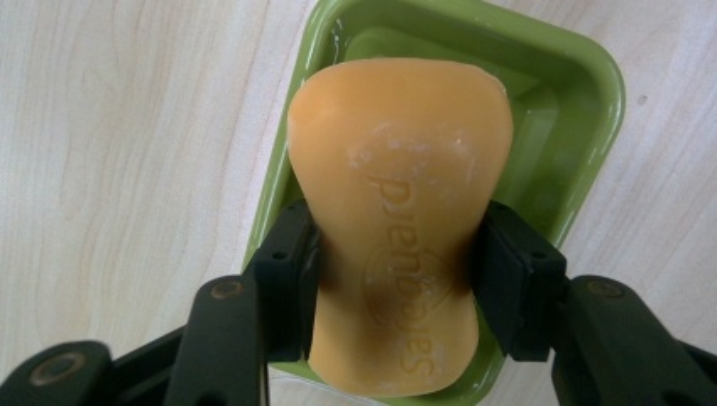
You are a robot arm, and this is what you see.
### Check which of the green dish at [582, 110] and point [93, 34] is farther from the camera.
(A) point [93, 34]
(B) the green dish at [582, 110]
A

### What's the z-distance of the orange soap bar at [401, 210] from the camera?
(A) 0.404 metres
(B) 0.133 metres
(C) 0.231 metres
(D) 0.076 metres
D

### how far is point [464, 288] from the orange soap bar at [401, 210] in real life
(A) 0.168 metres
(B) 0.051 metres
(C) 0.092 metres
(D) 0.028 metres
D

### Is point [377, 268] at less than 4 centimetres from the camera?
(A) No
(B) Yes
A

